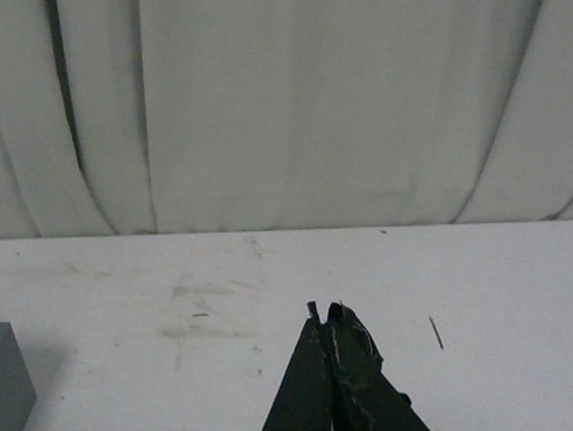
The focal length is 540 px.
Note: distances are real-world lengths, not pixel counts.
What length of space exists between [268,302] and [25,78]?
29.4cm

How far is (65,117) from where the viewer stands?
0.478 metres

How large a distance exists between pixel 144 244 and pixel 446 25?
1.217 feet

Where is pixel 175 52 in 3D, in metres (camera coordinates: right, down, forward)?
(-0.095, -0.140, 0.457)

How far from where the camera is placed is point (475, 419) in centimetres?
41.1

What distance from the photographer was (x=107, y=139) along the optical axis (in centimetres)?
50.4

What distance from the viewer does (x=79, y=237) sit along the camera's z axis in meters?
0.596

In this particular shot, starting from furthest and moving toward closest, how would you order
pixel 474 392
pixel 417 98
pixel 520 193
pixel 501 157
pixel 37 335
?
pixel 520 193 → pixel 501 157 → pixel 417 98 → pixel 37 335 → pixel 474 392

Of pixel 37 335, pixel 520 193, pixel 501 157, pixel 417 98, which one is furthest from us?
pixel 520 193

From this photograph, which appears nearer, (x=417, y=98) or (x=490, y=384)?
(x=490, y=384)

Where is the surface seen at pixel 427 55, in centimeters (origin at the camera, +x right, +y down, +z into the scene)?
(12.5, -14.3, 48.6)

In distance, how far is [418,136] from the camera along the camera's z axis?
54.0 cm

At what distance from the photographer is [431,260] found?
57.5 centimetres

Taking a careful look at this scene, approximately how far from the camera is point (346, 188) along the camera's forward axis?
1.895ft

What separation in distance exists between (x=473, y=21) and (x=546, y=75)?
0.299 feet

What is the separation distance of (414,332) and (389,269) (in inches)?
3.46

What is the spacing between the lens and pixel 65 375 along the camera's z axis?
1.417 ft

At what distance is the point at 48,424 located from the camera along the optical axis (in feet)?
1.284

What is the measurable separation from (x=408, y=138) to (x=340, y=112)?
76mm

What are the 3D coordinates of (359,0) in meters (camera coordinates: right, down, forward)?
(0.060, -0.179, 0.451)

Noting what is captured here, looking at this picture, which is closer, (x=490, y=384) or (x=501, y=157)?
(x=490, y=384)

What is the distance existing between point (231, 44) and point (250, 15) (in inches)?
1.14

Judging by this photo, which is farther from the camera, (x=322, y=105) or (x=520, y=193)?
(x=520, y=193)
